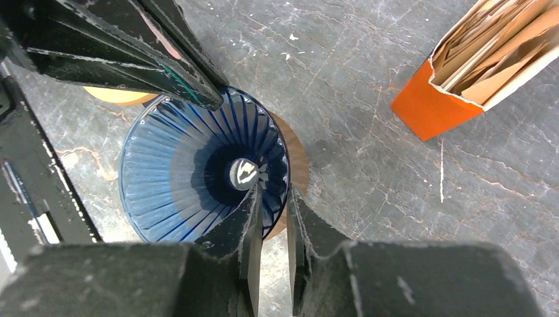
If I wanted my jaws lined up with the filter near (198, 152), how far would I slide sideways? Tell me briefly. Close to 54 mm to the left.
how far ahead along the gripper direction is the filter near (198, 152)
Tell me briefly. Still 48 mm.
